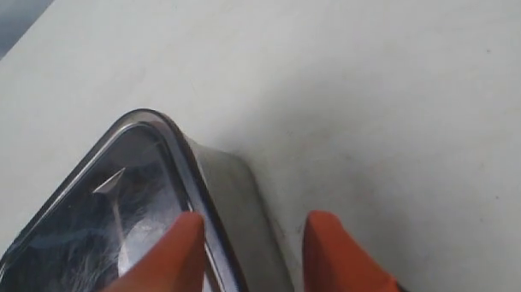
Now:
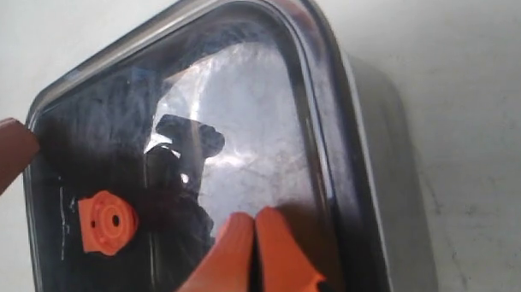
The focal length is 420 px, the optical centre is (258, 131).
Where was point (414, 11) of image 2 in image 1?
[249, 116]
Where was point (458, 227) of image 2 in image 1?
[297, 242]
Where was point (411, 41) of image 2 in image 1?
[251, 134]
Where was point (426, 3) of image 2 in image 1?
[254, 111]
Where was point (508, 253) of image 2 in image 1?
hidden
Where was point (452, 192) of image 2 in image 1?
[289, 220]
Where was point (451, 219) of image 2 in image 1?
[292, 238]
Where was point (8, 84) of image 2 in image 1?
out of view
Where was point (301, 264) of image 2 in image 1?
on the gripper
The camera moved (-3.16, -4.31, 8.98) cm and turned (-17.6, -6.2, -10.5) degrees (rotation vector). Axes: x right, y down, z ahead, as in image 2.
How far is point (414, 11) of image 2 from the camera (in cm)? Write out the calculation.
Match in image 1: (249, 116)
Lens distortion: small
Without the rotation = (249, 116) rotated by (17.6, 6.2, 10.5) degrees = (311, -16)
Disparity in x = 311 - 414 = -103 px
Pixels from centre = 311 - 258 = 53 px
Depth = (focal length * move right - pixels from centre * move ahead) / disparity = (420 * (-3.16) - 53 * 8.98) / (-103) = (-1327.2 - 475.94) / (-103) = -1803.14 / (-103) = 17.5 cm
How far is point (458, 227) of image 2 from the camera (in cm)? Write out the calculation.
Match in image 1: (297, 242)
Lens distortion: small
Without the rotation = (297, 242) rotated by (17.6, 6.2, 10.5) degrees = (333, 121)
Disparity in x = 333 - 458 = -125 px
Pixels from centre = 333 - 258 = 75 px
Depth = (focal length * move right - pixels from centre * move ahead) / disparity = (420 * (-3.16) - 75 * 8.98) / (-125) = (-1327.2 - 673.5) / (-125) = -2000.7 / (-125) = 16.0 cm
